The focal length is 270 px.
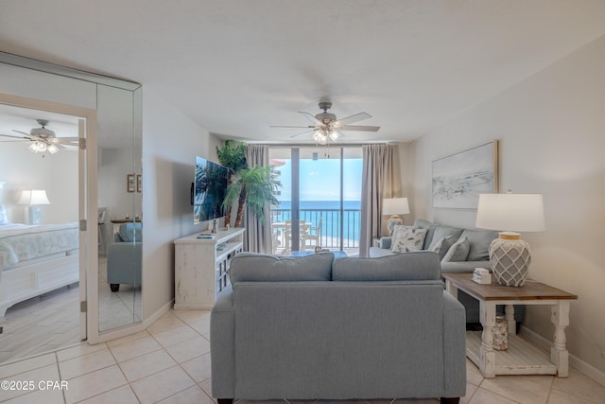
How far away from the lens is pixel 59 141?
3.24 meters

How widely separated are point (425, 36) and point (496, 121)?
1693mm

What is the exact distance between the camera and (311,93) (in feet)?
9.39

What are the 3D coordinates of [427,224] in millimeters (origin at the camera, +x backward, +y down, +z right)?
(-4164, 346, 1912)

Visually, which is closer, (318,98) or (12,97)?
(12,97)

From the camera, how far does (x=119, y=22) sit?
1.71m

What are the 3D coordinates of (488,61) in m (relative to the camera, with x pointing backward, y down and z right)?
(-2.22, -1.14, 1.51)

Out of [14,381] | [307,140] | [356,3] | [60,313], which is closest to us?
[356,3]

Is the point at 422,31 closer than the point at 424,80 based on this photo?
Yes

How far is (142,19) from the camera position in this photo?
5.52 ft

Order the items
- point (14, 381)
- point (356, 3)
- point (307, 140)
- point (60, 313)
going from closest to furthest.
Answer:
point (356, 3) < point (14, 381) < point (60, 313) < point (307, 140)

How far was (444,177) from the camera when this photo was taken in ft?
13.0

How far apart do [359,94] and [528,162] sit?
5.67 ft

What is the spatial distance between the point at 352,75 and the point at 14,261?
4144 millimetres

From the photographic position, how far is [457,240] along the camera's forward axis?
10.5 feet

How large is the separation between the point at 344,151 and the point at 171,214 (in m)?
3.57

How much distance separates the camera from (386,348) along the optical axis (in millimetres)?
1566

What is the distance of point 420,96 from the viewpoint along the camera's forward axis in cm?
297

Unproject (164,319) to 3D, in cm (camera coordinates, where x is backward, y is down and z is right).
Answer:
(-295, 127, -149)

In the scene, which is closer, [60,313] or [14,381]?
[14,381]

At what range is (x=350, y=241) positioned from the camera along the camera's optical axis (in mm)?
6418

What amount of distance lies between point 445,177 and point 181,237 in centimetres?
377

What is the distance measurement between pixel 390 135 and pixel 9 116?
5.01 metres
